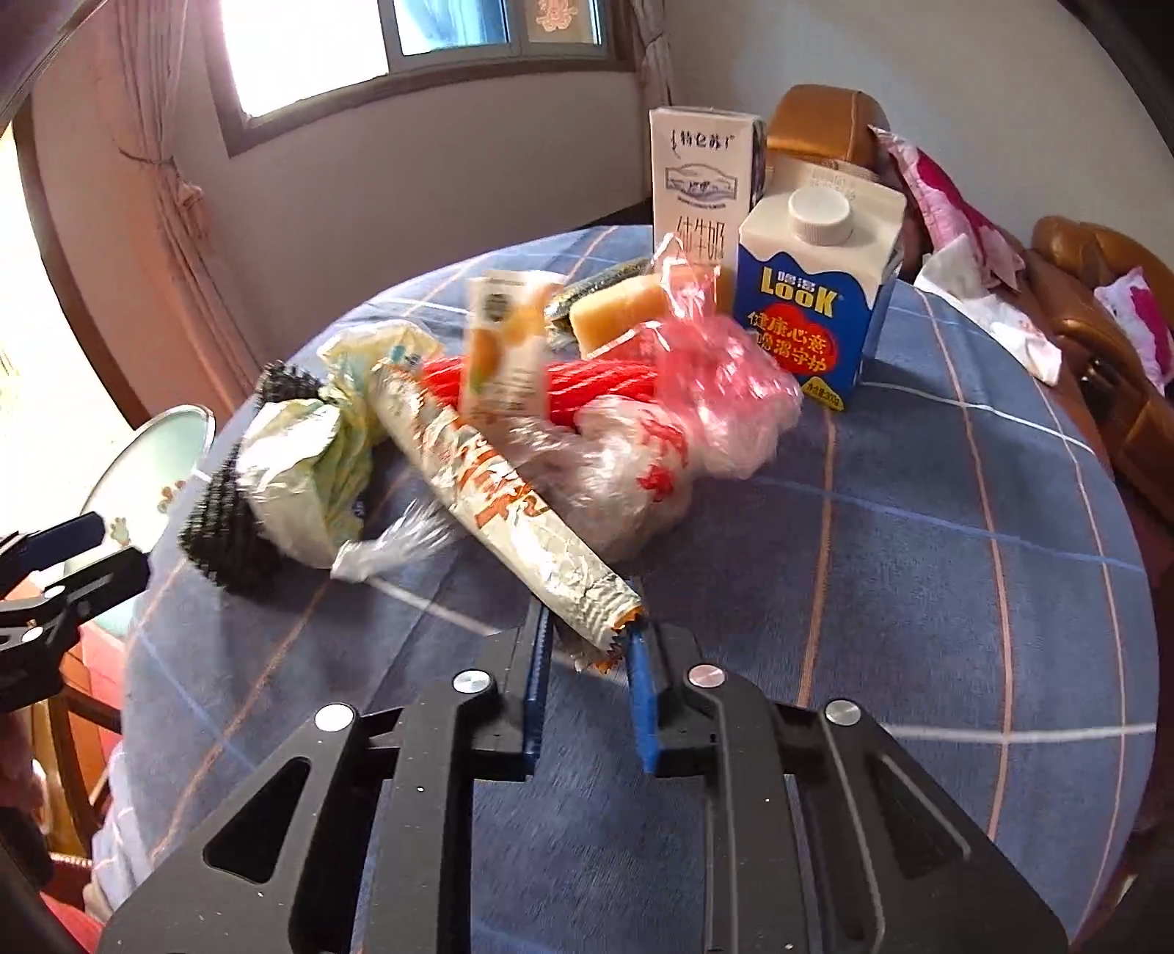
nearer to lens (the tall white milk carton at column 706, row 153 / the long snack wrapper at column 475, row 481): long snack wrapper
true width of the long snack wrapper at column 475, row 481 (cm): 2
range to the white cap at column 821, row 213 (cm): 15
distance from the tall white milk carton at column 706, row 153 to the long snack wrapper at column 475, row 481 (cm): 19
